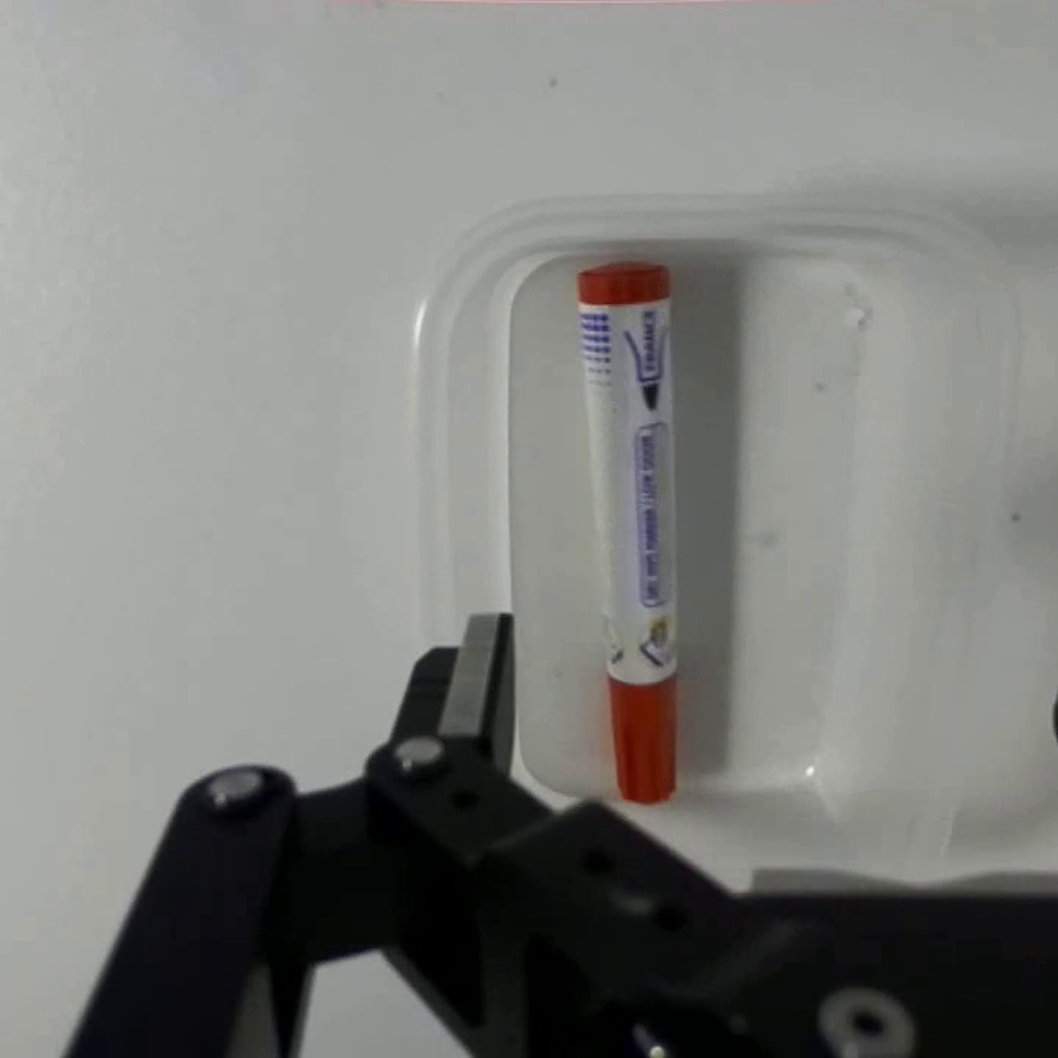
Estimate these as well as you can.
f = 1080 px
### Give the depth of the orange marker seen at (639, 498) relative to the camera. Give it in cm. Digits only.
24.4

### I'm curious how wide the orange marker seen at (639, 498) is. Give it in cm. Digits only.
1.8

